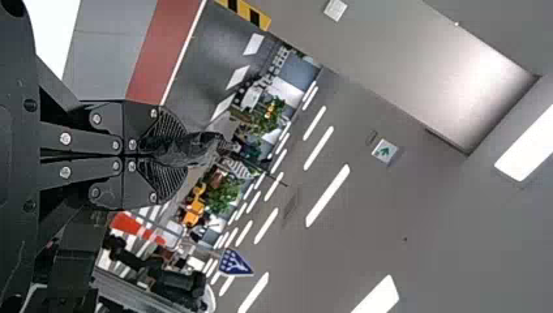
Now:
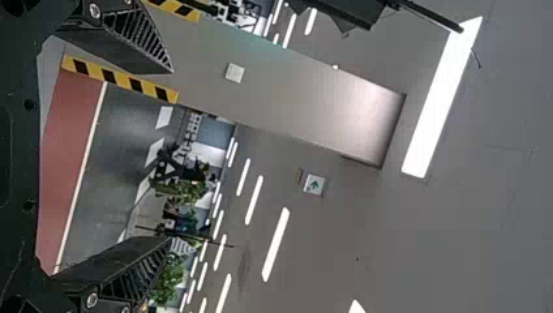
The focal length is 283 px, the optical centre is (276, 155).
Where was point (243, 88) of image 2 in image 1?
[340, 28]
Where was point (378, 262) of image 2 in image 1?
[428, 250]
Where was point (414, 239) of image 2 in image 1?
[479, 242]
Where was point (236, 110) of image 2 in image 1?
[326, 51]
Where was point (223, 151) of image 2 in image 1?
[301, 93]
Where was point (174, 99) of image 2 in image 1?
[265, 26]
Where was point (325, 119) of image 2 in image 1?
[422, 83]
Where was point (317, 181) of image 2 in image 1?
[389, 149]
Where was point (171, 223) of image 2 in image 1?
[237, 148]
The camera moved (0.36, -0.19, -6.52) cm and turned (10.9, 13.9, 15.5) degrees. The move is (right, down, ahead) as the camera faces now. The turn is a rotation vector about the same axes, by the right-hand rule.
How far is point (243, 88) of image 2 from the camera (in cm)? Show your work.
Same point in image 1: (340, 28)
Lens distortion: small
With the camera's turn undone = (340, 28) rotated by (-10.9, -13.9, -15.5) degrees = (243, 86)
Parallax in y = 86 - 88 = -2 px, too small to triangulate
Estimated depth ≈ 225.4 cm
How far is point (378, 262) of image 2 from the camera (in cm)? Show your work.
Same point in image 1: (428, 250)
Lens distortion: small
With the camera's turn undone = (428, 250) rotated by (-10.9, -13.9, -15.5) degrees = (381, 265)
Parallax in x = 381 - 378 = 3 px, too small to triangulate
Estimated depth ≈ 232.7 cm
